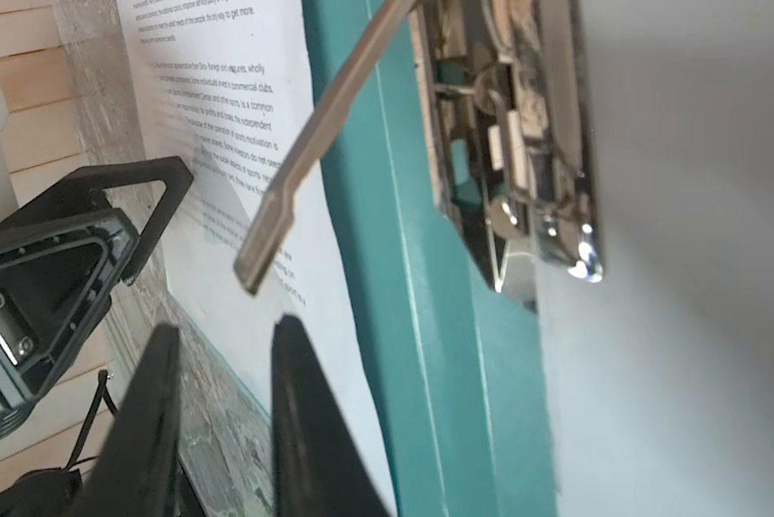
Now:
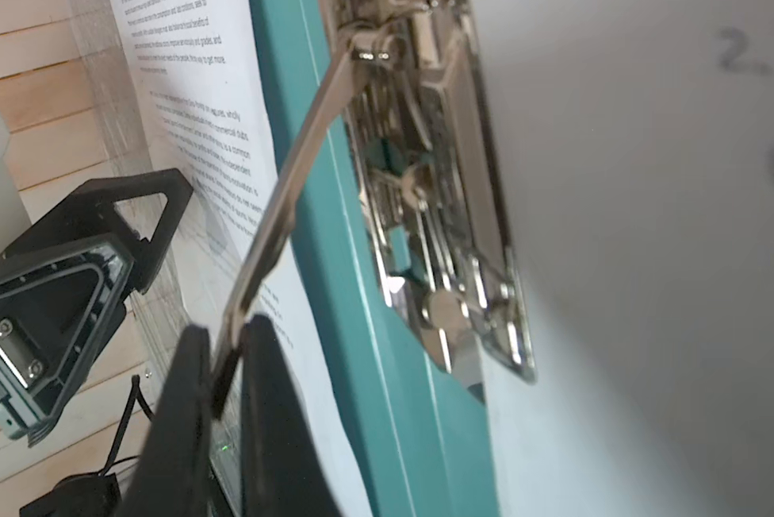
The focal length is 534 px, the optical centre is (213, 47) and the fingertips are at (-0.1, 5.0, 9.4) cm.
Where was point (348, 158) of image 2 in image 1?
[406, 73]
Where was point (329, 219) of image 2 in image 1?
[367, 152]
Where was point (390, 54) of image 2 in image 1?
out of view
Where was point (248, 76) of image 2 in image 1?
[282, 22]
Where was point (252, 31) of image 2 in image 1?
out of view
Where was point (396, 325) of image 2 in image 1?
[439, 244]
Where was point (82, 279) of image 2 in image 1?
[84, 254]
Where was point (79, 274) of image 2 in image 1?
[82, 248]
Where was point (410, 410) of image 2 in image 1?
[442, 336]
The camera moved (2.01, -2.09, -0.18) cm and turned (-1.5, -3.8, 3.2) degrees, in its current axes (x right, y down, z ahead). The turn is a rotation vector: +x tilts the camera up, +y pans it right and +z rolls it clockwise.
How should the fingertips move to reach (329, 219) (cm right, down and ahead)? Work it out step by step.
Match in image 1: (367, 152)
Lens distortion: small
With the camera's turn undone = (367, 152) rotated by (1.5, 3.8, -3.2) degrees = (411, 130)
Disparity in y = 130 − 219 = -89 px
Pixels from centre = 130 − 47 = 83 px
Depth = (focal length × move down − pixels from centre × move ahead) / disparity = (534 × (-2.09) − 83 × (-0.18)) / (-89) = (-1116.06 − (-14.94)) / (-89) = -1101.12 / (-89) = 12.4 cm
Right of the camera ≈ 2.7 cm
Down from the camera ≈ 3.8 cm
Offset = (right, down, depth) − fingertips = (2.7, 3.8, 12.4) − (-0.1, 5.0, 9.4) = (2.8, -1.2, 3.0) cm
Would the fingertips close on that exact spot? no
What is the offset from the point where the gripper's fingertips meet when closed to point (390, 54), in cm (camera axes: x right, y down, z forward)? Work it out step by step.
Match in image 1: out of view, so can't triangulate
Estimated depth ≈ 9.2 cm
Right of the camera = (x − centre x) × depth / focal length = (390 − 213) × 9.2 / 534 = 3.0 cm
Down from the camera = (y − centre y) × depth / focal length = (54 − 47) × 9.2 / 534 = 0.1 cm
Offset = (right, down, depth) − fingertips = (3.0, 0.1, 9.2) − (-0.1, 5.0, 9.4) = (3.1, -4.9, -0.2) cm
Would the fingertips close on that exact spot? no
